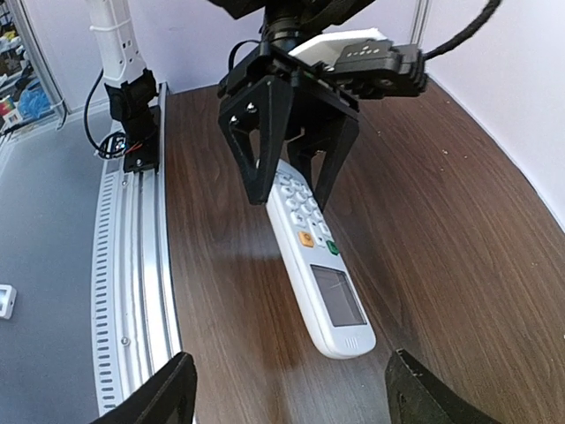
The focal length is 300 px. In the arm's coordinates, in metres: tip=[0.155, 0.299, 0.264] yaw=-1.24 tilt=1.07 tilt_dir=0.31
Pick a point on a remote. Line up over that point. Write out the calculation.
Remote: at (334, 315)
Spot straight below the gripper: (285, 396)
Gap right in the image ~ 0.023 m
Gap up in the image ~ 0.032 m
Image right, in the arm's axes = (cos(yaw), sin(yaw)) = (cos(-1.24), sin(-1.24)) = (0.325, -0.946)
Image up, in the arm's axes = (-sin(yaw), cos(yaw)) = (0.946, 0.325)
Move = gap right * image right + gap up * image up = 0.023 * (0.325, -0.946) + 0.032 * (0.946, 0.325) = (0.038, -0.011) m
Goal = tip + move = (0.155, 0.299) + (0.038, -0.011) = (0.193, 0.288) m
Distance to move = sqrt(0.038**2 + (-0.011)**2) = 0.040 m
Lined up already (within 0.02 m)? 0.040 >= 0.02, so no
